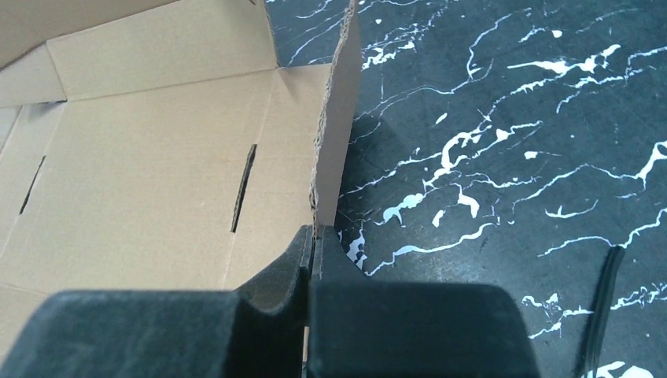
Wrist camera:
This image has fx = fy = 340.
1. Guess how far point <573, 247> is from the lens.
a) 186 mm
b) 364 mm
a)
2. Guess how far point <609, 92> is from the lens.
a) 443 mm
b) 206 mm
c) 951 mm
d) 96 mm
b)
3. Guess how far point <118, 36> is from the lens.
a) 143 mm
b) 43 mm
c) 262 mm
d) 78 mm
c)
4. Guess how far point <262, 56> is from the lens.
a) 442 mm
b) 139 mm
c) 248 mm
c)
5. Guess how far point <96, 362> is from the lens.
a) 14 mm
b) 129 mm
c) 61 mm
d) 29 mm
d)
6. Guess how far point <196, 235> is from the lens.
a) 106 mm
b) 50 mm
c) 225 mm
c)
